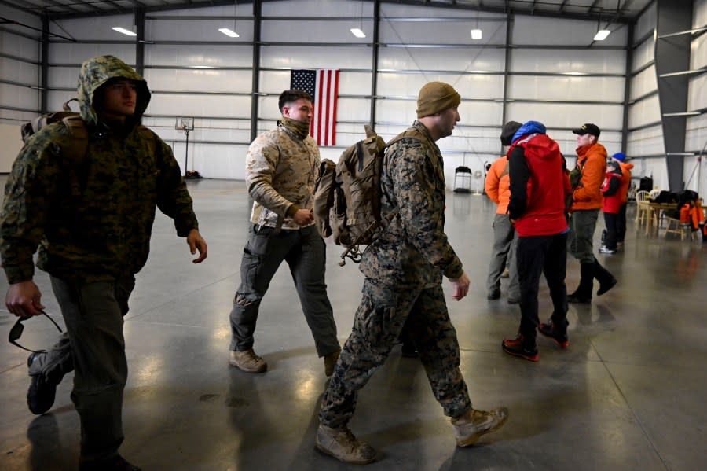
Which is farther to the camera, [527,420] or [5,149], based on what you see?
[5,149]

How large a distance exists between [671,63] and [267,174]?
17.8 metres

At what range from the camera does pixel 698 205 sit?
12.4 metres

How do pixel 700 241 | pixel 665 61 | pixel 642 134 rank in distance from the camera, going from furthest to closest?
pixel 642 134 → pixel 665 61 → pixel 700 241

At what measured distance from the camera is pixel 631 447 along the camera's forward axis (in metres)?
2.73

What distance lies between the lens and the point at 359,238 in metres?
2.48

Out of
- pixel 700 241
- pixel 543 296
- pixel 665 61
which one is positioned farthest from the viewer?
pixel 665 61

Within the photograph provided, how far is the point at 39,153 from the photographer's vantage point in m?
2.10

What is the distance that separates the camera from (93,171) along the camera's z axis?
2.23 metres

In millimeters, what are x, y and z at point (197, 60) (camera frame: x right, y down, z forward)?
(-7389, -8301, 27172)

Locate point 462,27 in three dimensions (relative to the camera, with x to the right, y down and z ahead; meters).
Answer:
(4.68, -8.96, 24.67)

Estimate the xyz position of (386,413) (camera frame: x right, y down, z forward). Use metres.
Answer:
(0.17, 0.95, 3.06)

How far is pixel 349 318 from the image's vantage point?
16.6 ft

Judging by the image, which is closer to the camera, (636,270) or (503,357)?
(503,357)

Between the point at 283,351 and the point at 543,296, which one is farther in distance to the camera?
the point at 543,296

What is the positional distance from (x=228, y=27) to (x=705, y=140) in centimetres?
2043

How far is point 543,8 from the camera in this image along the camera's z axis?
23.6 meters

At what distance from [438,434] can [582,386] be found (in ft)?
4.02

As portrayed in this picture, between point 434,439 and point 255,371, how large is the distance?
4.25 feet

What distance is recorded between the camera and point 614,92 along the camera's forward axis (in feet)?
77.4

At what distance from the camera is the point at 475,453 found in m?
2.64

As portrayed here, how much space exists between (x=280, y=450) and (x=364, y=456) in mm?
391

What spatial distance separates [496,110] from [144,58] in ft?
55.5
